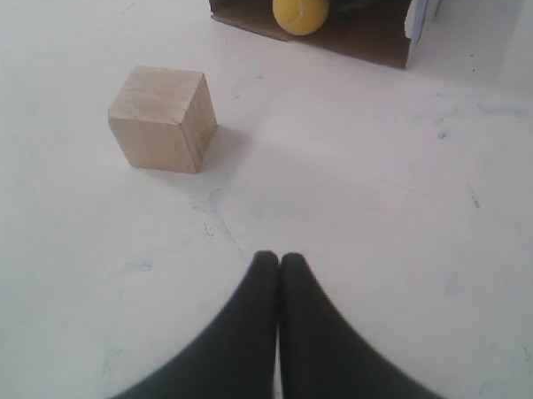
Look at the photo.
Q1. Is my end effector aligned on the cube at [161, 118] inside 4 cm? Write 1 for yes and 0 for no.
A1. 0

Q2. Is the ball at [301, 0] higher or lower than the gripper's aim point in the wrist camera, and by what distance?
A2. Up by 7.7 cm.

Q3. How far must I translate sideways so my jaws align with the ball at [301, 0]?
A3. Right by 2.8 cm.

